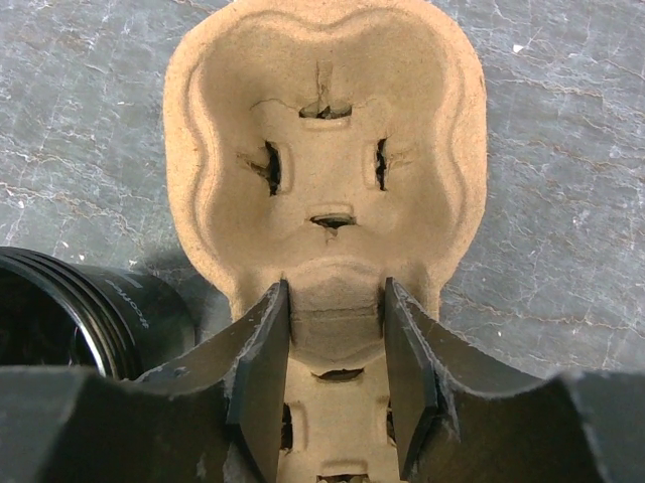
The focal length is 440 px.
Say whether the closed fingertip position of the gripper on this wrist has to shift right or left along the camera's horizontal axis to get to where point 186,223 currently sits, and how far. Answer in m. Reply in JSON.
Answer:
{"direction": "left", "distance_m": 0.049}

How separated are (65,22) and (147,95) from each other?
0.186 feet

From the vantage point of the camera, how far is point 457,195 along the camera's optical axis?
14.3cm

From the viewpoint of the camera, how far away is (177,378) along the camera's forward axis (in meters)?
0.07

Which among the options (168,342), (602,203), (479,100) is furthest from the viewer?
(602,203)

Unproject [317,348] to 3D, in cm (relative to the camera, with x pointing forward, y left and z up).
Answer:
(14.9, 0.1, -3.7)

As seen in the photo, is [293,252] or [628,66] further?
[628,66]

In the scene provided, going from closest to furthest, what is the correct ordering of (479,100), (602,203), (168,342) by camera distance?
(479,100)
(168,342)
(602,203)

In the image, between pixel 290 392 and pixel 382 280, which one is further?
pixel 290 392

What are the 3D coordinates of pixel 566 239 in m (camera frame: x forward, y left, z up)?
(0.220, -0.128, 0.001)

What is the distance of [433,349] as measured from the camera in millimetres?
87

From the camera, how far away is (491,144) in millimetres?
222

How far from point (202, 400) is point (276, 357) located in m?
0.06

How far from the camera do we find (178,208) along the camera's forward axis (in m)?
0.14

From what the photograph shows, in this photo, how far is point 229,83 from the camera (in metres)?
0.15

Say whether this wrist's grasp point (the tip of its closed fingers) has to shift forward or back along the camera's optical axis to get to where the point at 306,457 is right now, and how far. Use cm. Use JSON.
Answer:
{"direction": "forward", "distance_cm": 3.5}

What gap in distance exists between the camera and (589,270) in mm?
220

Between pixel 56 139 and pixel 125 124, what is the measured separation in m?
0.04

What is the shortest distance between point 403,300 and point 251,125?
93 mm

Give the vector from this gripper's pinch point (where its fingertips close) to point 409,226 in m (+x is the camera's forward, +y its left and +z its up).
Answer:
(0.012, -0.027, 0.023)

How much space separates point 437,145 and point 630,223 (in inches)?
5.77

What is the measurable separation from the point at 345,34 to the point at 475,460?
13.4 centimetres

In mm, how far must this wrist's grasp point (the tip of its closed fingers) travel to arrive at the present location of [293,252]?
23

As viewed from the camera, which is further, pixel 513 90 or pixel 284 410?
pixel 513 90

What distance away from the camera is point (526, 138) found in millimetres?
221

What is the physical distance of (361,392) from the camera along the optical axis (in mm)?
183

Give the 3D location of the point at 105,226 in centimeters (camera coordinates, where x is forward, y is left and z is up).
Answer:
(22.7, 11.1, 0.7)
